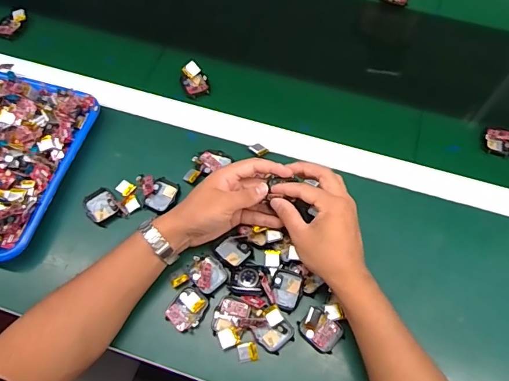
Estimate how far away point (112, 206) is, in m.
0.525
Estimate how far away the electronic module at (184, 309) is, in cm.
47.2
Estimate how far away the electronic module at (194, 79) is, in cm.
61.3
